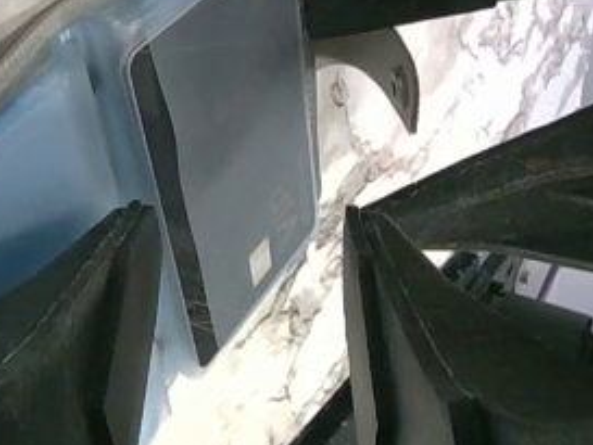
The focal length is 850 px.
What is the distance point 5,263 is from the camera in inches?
5.11

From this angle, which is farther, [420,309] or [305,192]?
[305,192]

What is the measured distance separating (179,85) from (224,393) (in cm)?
11.5

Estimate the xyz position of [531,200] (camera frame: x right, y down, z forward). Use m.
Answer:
(0.045, -0.004, 0.163)

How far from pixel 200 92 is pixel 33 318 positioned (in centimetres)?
7.7

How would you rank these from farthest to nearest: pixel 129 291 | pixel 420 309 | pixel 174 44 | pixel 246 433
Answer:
pixel 246 433 > pixel 174 44 > pixel 129 291 > pixel 420 309

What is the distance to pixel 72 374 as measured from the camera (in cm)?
9.3

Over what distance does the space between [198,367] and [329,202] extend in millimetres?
92

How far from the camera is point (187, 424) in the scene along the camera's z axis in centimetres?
22.9

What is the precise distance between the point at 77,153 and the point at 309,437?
0.755 feet

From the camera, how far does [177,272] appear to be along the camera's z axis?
0.178 meters

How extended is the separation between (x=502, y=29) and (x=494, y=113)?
0.050 m

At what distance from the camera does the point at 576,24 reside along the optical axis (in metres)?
0.601

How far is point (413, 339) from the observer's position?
0.293 feet

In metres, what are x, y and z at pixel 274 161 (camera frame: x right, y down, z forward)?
(-0.005, -0.014, 0.200)

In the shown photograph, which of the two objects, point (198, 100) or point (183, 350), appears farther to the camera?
point (183, 350)

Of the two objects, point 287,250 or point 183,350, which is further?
point 287,250

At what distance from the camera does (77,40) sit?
0.138 meters

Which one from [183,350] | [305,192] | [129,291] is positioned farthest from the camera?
[305,192]

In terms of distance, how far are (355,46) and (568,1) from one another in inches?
14.98

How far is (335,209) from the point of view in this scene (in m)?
0.281

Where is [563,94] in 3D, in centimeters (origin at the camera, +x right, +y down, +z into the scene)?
(19.5, -9.4, 61.7)

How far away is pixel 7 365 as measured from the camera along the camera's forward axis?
0.082 m
